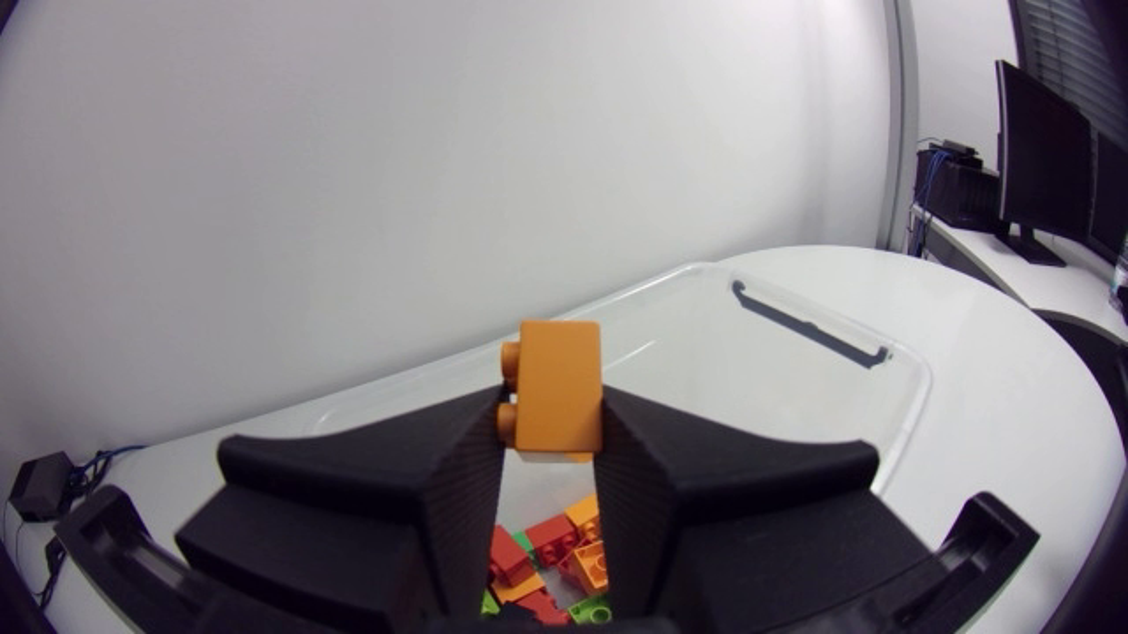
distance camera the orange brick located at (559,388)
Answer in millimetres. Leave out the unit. 94
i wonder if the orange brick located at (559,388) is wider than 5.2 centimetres no
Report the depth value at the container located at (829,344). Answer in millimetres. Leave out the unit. 198
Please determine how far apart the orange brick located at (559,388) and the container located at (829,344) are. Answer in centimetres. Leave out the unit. 20
